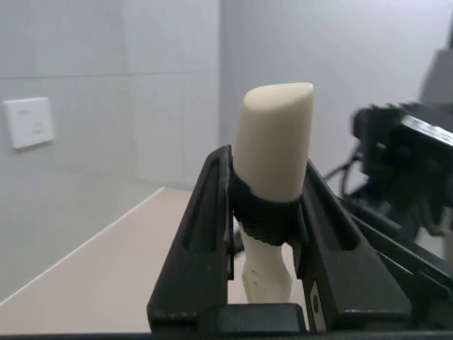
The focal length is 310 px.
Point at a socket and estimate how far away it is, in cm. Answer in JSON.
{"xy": [28, 123], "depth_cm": 58.2}
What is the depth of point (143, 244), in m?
0.826
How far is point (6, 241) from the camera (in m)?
0.573
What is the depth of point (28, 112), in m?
0.580
